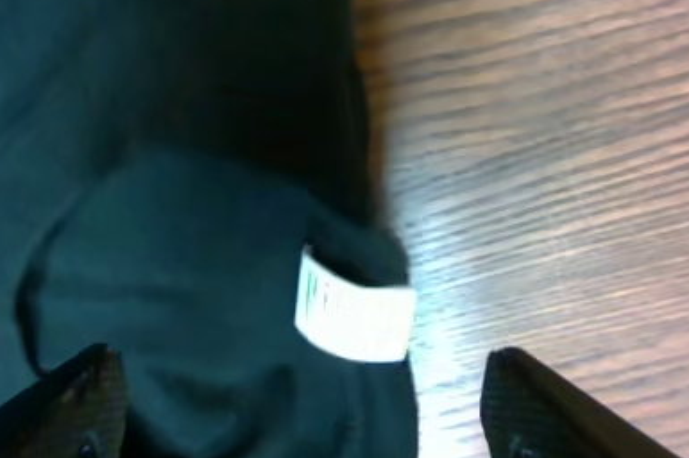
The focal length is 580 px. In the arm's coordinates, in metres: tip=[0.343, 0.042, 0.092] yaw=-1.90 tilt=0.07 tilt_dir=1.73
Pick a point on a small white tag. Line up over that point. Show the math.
Small white tag: at (353, 319)
Spot straight below the gripper: (321, 164)
Error right in the picture ≈ 0.010 m
Error up in the picture ≈ -0.026 m
Picture right, in the arm's axes = (cos(yaw), sin(yaw)) = (cos(-1.90), sin(-1.90)) = (-0.323, -0.946)
Picture up, in the arm's axes = (-sin(yaw), cos(yaw)) = (0.946, -0.323)
Move = error right × picture right + error up × picture up = 0.010 × (-0.323, -0.946) + (-0.026) × (0.946, -0.323) = (-0.028, -0.001) m
New position = tip + move = (0.343, 0.042) + (-0.028, -0.001) = (0.315, 0.041) m
Length of the move = √((-0.028)² + (-0.001)²) = 0.028 m
Lined up before moving (within 0.02 m)? 0.028 ≥ 0.02, so no
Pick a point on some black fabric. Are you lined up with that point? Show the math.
Black fabric: at (51, 124)
Spot straight below the gripper: (321, 164)
Error right in the picture ≈ -0.081 m
Error up in the picture ≈ 0.007 m
Picture right, in the arm's axes = (cos(yaw), sin(yaw)) = (cos(-1.90), sin(-1.90)) = (-0.323, -0.946)
Picture up, in the arm's axes = (-sin(yaw), cos(yaw)) = (0.946, -0.323)
Move = error right × picture right + error up × picture up = -0.081 × (-0.323, -0.946) + 0.007 × (0.946, -0.323) = (0.033, 0.074) m
New position = tip + move = (0.343, 0.042) + (0.033, 0.074) = (0.376, 0.116) m
Length of the move = √(0.033² + 0.074²) = 0.081 m
Lined up (within 0.02 m)? 0.081 ≥ 0.02, so no
